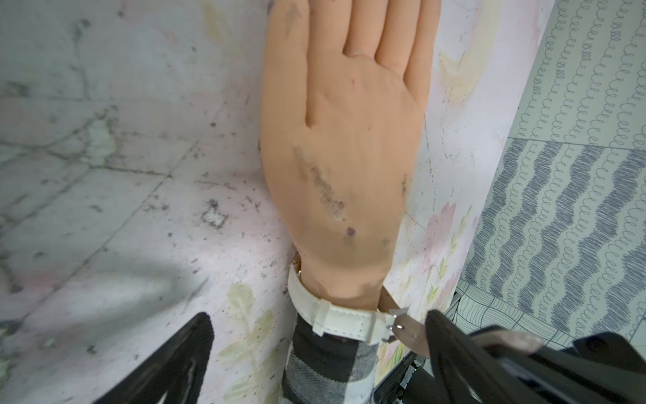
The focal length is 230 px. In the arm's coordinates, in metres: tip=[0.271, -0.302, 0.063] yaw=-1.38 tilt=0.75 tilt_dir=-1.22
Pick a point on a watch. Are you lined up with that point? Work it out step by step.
Watch: pixel (344, 324)
Spot straight below the gripper: (263, 271)
Error right in the image ≈ 0.021 m
Error up in the image ≈ -0.018 m
Image right, in the arm's axes = (cos(yaw), sin(yaw)) = (cos(-1.38), sin(-1.38)) = (0.190, -0.982)
Image up, in the arm's axes = (-sin(yaw), cos(yaw)) = (0.982, 0.190)
Move = error right × image right + error up × image up = 0.021 × (0.190, -0.982) + (-0.018) × (0.982, 0.190) = (-0.014, -0.024) m
New position = tip + move = (0.271, -0.302) + (-0.014, -0.024) = (0.257, -0.326) m
Length of the move = √((-0.014)² + (-0.024)²) = 0.028 m
Lined up (within 0.02 m)? 0.028 ≥ 0.02, so no
